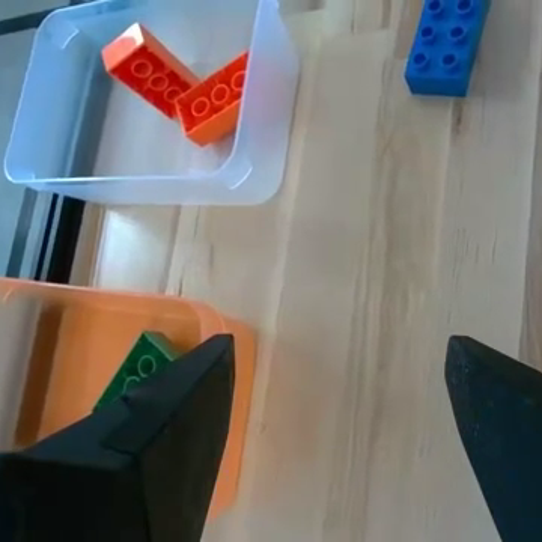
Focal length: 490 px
[request] Using pixel coordinates with the origin at the top-left corner, does the blue block @ column 440, row 66 have a smaller x value than the orange block @ column 142, row 65?
[reply] no
[request] Suppose a light puff of air blows the orange block @ column 142, row 65 slightly toward the camera's right. Do the orange block @ column 142, row 65 and the blue block @ column 440, row 66 end up further apart or closer together?
[reply] closer together
